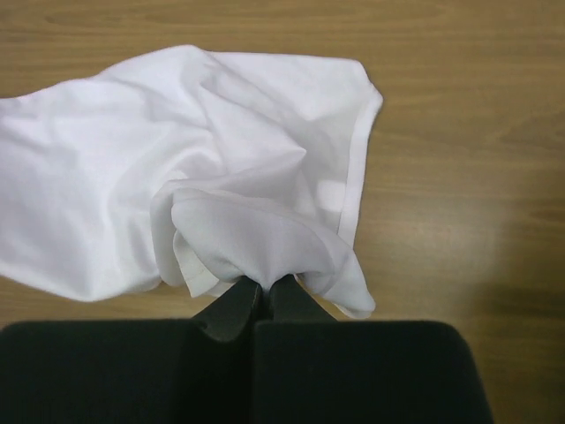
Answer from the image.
Between the surface at 461,50 and the surface at 94,328, the one that lies farther from the camera is the surface at 461,50.
The estimated distance from the surface at 40,161 to the surface at 461,50 is 37 cm.
The camera is separated from the surface at 195,123 by 29 cm.
The actual distance between the surface at 94,328 and the surface at 31,110 is close to 37 cm.
The estimated depth of the surface at 455,40 from the camera is 28 cm.
The z-distance from the camera to the surface at 31,110 is 31 cm.
Seen from the camera, the surface at 40,161 lies at a depth of 30 cm.
In this image, the depth of the surface at 103,87 is roughly 30 cm.
